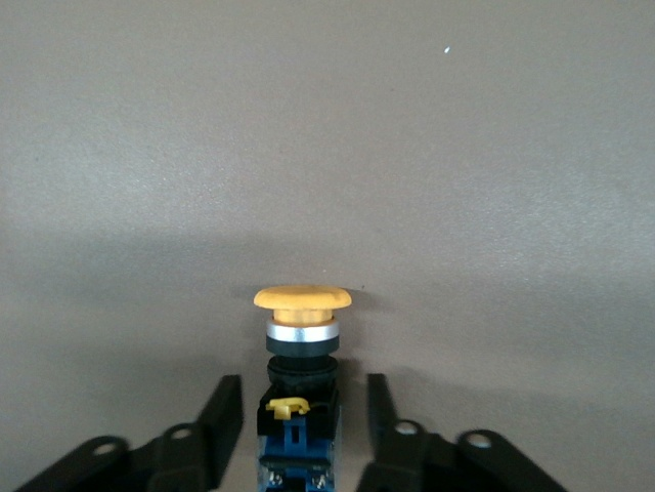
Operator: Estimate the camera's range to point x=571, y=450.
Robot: About 16.9cm.
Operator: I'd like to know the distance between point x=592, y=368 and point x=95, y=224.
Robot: About 23.2cm.
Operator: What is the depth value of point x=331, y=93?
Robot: About 17.3cm.
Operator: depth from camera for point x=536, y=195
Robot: About 16.9cm.
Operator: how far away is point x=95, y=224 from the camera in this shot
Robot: About 18.6cm.
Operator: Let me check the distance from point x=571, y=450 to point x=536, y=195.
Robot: About 11.1cm.
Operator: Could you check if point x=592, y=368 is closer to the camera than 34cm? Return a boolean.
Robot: True
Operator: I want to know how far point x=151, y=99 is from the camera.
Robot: About 18.2cm.
